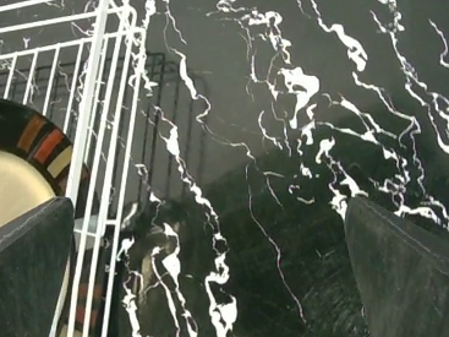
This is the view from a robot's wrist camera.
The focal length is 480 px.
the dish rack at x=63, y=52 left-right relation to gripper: left
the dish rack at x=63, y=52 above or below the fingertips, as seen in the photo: above
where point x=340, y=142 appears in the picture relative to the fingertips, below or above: above
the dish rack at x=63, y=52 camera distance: 527 millimetres
